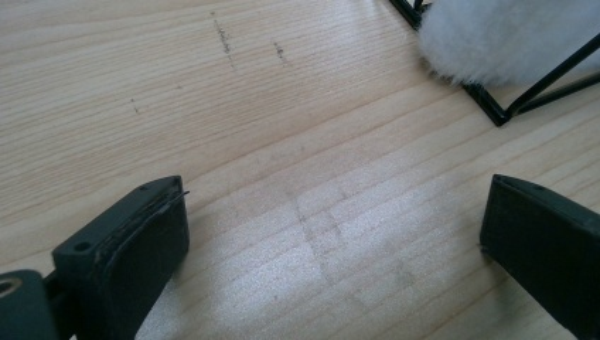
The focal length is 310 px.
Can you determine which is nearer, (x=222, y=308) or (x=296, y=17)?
(x=222, y=308)

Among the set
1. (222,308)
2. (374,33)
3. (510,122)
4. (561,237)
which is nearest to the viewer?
(561,237)

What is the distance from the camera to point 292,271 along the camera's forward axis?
3.77 inches

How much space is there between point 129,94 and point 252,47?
0.056 meters

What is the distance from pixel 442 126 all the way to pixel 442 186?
2.5cm

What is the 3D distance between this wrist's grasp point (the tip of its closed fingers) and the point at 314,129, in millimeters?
24

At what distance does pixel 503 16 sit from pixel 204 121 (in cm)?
10.7

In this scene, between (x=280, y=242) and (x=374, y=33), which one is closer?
(x=280, y=242)

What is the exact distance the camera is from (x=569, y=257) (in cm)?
6.2

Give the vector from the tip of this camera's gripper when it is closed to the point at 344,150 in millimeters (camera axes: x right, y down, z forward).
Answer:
(7, -15, 0)

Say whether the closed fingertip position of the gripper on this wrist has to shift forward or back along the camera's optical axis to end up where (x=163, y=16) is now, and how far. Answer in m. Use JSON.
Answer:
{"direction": "forward", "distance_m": 0.034}

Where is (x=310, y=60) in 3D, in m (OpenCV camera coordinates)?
(0.004, -0.048, 0.134)

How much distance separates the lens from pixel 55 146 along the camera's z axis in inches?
4.62

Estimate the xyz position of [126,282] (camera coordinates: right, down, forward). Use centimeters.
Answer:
(-3.5, 2.3, 6.2)

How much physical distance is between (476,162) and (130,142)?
129mm

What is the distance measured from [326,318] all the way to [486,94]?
0.102 m

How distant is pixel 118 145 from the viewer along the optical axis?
0.384 feet

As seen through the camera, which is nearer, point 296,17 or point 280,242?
point 280,242

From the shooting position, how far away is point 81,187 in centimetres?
11.0

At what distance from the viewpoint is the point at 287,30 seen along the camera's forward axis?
5.59 inches

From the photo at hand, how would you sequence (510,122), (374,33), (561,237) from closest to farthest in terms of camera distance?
(561,237) < (510,122) < (374,33)

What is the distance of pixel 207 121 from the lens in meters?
0.121

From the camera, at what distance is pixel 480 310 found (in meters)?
0.090

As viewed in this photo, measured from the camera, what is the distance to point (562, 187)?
106 millimetres

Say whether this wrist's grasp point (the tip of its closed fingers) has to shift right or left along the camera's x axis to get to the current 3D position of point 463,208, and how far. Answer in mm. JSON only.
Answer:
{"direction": "right", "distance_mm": 45}

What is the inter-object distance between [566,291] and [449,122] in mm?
70

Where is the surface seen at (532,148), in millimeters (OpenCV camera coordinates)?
(86, -8, 113)
